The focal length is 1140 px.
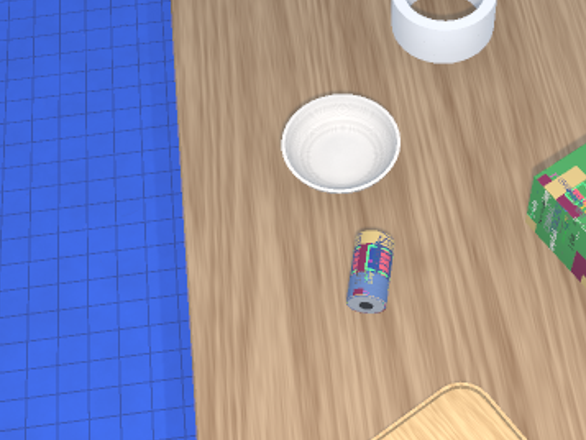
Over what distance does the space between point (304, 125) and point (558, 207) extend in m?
0.247

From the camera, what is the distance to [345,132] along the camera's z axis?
3.376ft

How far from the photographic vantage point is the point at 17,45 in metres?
1.990

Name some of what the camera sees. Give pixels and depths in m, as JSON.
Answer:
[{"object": "bowl", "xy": [340, 143], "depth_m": 1.023}]

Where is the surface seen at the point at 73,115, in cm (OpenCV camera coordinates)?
(-36.3, -17.2, 190.3)

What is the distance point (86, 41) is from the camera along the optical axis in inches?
78.04

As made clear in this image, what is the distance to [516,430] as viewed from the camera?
2.848 ft

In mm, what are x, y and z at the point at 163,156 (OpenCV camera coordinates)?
(-208, -102, 1848)

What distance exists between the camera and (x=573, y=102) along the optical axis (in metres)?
1.031

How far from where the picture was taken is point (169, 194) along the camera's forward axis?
181.0 centimetres

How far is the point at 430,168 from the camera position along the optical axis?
39.65 inches

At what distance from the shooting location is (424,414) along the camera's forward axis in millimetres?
888
